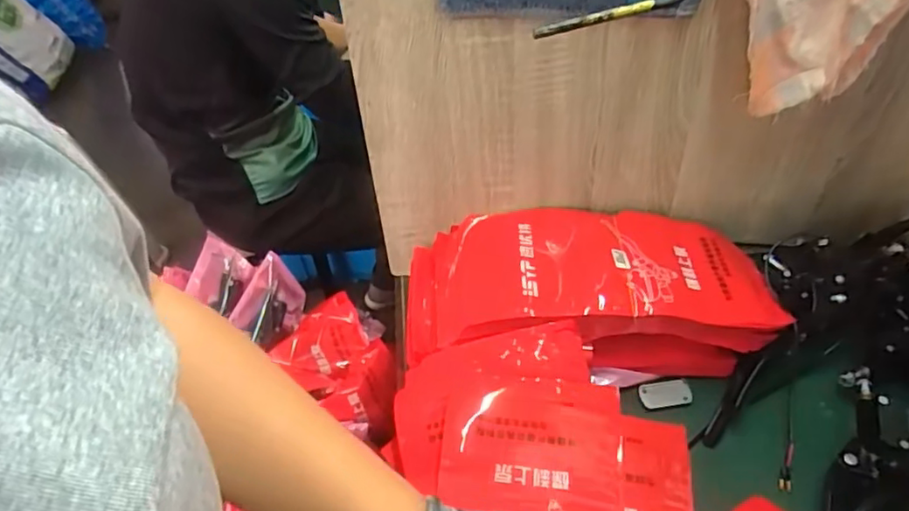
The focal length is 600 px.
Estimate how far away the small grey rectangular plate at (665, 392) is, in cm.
62.7
